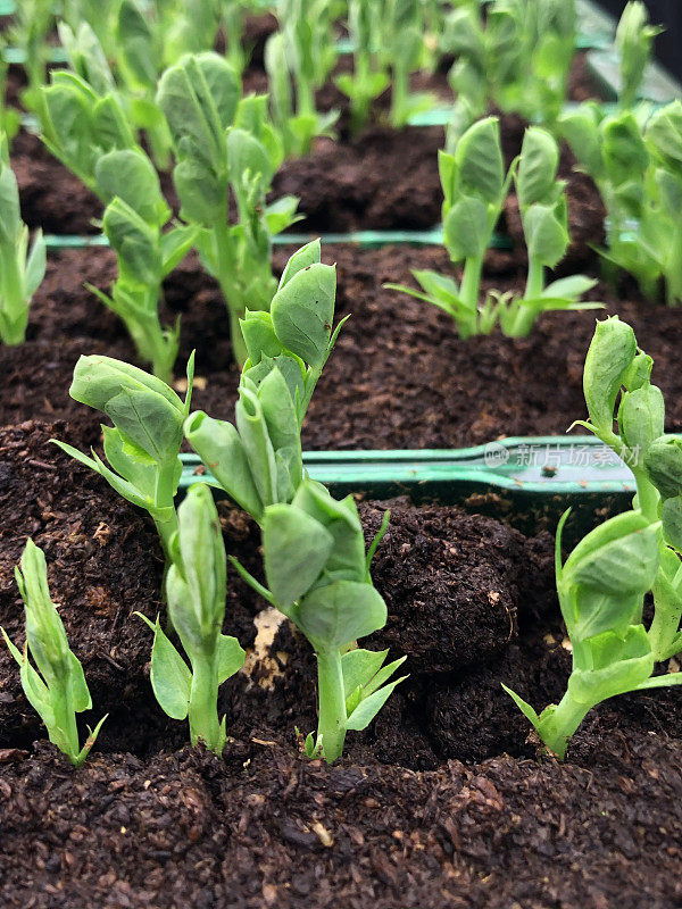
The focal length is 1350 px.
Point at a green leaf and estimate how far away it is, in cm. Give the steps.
Pixel: (198, 574)
Endpoints: (196, 660), (198, 483)
Span in pixels = sqrt((198 - 196)^2 + (660 - 483)^2) = 177 px
Actual span ≈ 3.4 cm
Depth = focal length * actual span / span in pixels = 1350 * 3.4 / 177 = 25.9 cm
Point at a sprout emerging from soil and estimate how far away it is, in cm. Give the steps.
Pixel: (327, 607)
Endpoints: (302, 484), (339, 757)
Span in pixels = sqrt((339 - 302)^2 + (757 - 484)^2) = 275 px
Actual span ≈ 5.3 cm
Depth = focal length * actual span / span in pixels = 1350 * 5.3 / 275 = 26.0 cm
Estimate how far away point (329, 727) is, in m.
0.279
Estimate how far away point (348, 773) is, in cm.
27.5
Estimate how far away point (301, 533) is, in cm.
24.6
